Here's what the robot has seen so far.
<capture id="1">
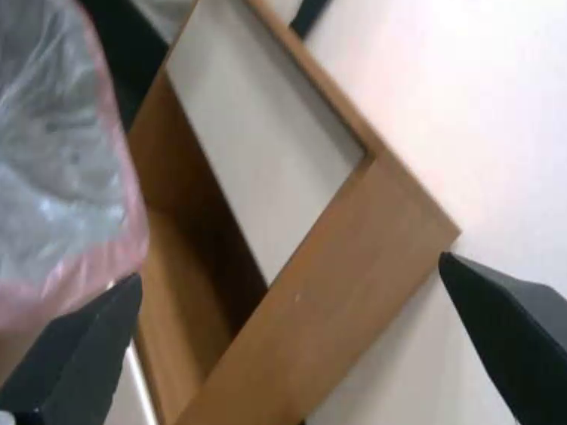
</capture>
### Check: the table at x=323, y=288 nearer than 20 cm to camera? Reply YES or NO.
NO

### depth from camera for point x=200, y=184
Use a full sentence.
Seen from the camera, point x=200, y=184 lies at a depth of 78.5 cm.

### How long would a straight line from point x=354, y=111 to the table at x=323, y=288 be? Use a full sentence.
Taking depth into account, point x=354, y=111 and the table at x=323, y=288 are 17.0 cm apart.

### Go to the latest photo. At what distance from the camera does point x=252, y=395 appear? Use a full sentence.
As far as I can tell, point x=252, y=395 is 52.1 cm from the camera.

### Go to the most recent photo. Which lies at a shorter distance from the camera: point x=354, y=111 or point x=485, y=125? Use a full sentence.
Between point x=354, y=111 and point x=485, y=125, the one that comes first in depth is point x=354, y=111.

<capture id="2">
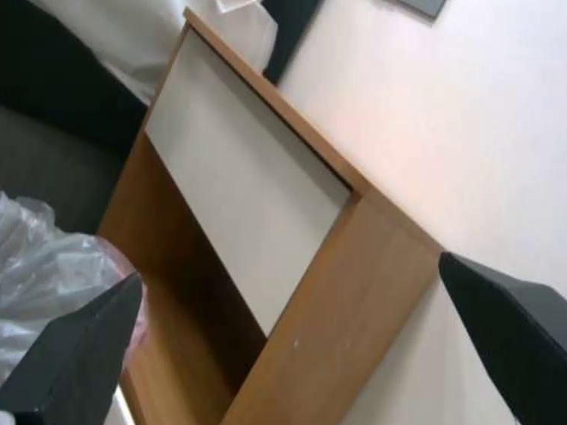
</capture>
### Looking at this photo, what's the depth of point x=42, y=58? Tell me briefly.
The distance between the lens and point x=42, y=58 is 54.8 cm.

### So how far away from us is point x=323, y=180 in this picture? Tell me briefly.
Looking through the camera, point x=323, y=180 is about 38.5 cm away.

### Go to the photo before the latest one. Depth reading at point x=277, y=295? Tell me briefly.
The photo places point x=277, y=295 at a depth of 41.1 cm.

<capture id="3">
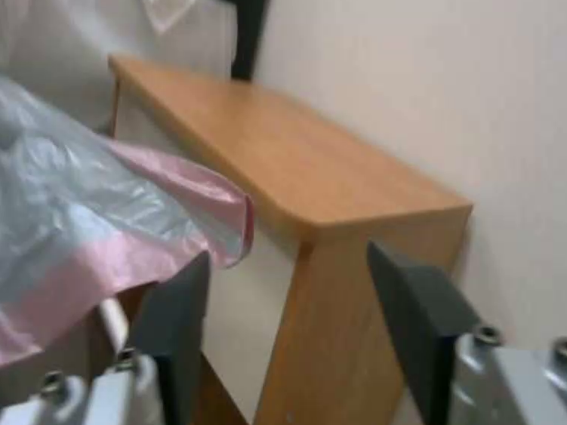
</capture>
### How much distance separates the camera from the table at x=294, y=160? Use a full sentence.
In camera coordinates, the table at x=294, y=160 has a depth of 37.8 cm.

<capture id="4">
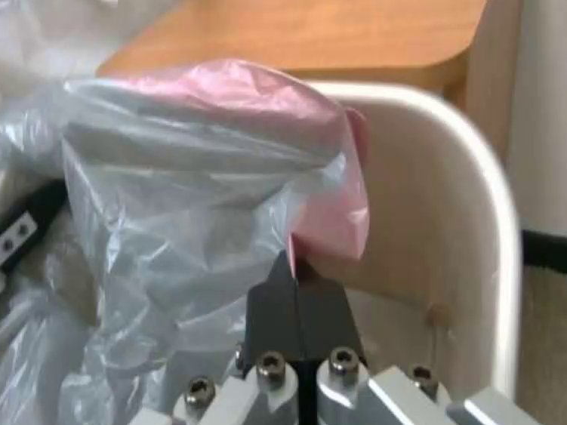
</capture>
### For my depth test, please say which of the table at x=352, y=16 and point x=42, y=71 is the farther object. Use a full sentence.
When the table at x=352, y=16 and point x=42, y=71 are compared by camera distance, the farther is point x=42, y=71.

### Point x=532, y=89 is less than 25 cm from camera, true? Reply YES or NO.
NO

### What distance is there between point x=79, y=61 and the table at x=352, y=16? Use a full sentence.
The distance of point x=79, y=61 from the table at x=352, y=16 is about 37.1 cm.

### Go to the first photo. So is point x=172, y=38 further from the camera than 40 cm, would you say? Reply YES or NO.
YES

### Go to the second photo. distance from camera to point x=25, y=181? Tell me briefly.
The camera sees point x=25, y=181 at a depth of 64.0 cm.

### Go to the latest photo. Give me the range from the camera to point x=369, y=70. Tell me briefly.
The depth of point x=369, y=70 is 24.5 cm.

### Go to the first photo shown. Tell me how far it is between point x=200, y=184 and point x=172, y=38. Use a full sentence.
The real-world distance between point x=200, y=184 and point x=172, y=38 is approximately 22.7 cm.

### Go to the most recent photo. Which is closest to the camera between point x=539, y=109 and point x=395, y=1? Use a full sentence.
Of point x=539, y=109 and point x=395, y=1, the camera is closer to point x=395, y=1.

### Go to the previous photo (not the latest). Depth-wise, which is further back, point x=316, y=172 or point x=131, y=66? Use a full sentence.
Given point x=316, y=172 and point x=131, y=66, the farther one from the lens is point x=131, y=66.

